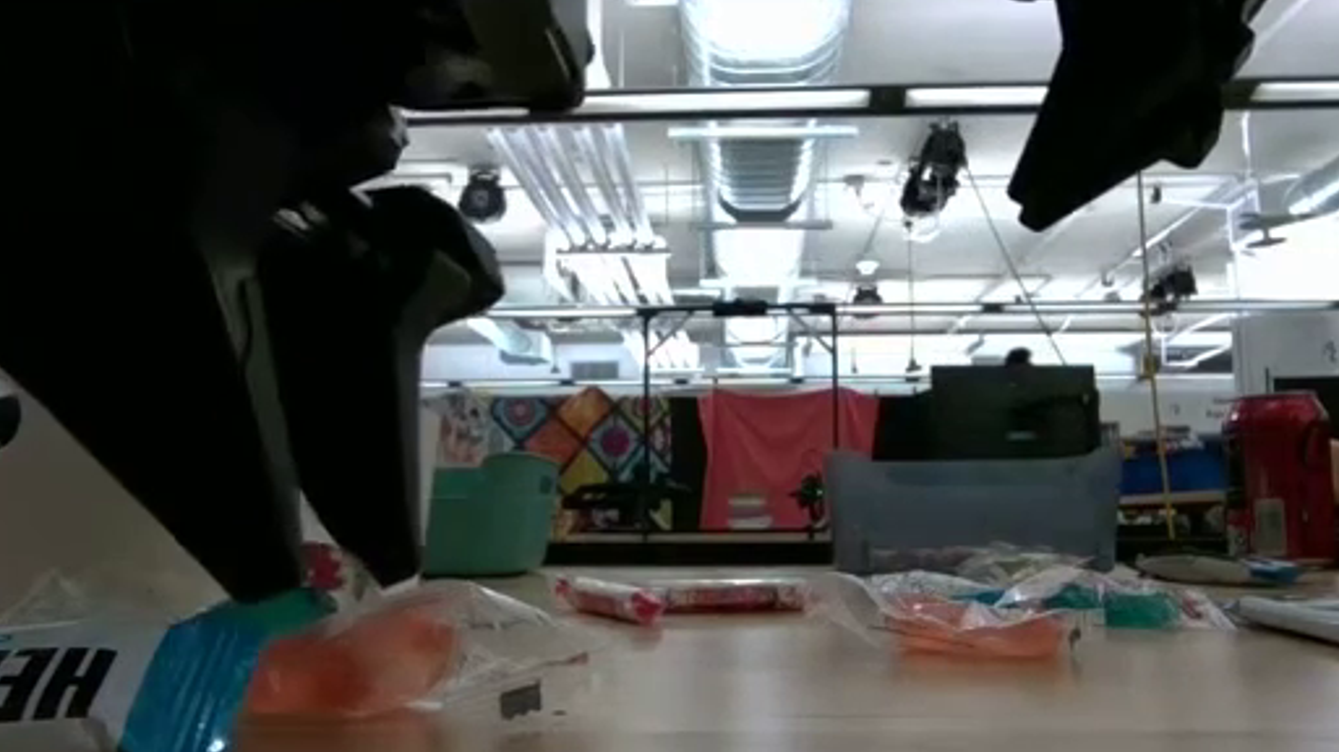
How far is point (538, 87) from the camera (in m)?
0.187
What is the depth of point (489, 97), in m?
0.191
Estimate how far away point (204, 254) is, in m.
0.127
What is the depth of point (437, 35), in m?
0.167
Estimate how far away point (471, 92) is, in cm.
18.9
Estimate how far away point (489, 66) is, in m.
0.179
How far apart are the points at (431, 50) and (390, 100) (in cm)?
3.2
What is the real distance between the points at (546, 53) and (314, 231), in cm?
7.1
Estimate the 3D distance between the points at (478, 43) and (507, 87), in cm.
1.7
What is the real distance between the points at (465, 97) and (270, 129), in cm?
6.7
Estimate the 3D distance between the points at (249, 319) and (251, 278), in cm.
0.8
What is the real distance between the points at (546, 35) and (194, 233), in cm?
7.8
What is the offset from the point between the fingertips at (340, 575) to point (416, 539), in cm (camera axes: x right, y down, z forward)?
0.5, -0.4, 2.5
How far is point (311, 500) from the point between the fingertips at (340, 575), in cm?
3.2
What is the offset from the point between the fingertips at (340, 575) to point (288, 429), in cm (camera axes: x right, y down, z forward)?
-2.5, -2.7, 2.9
